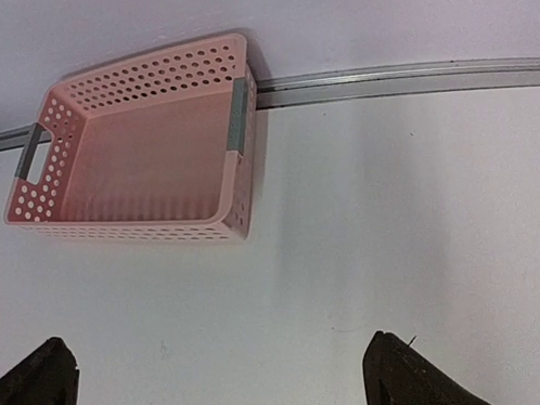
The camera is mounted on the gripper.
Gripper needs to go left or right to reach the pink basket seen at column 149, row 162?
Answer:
Left.
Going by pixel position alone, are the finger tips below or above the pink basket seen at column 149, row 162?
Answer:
The finger tips appear below the pink basket seen at column 149, row 162 in the camera image.
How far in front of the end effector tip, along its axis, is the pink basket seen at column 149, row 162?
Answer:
0.343 meters along the approach axis.
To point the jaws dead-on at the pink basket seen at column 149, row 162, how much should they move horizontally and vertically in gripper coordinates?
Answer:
Shift 0.086 meters left and 0.095 meters down.
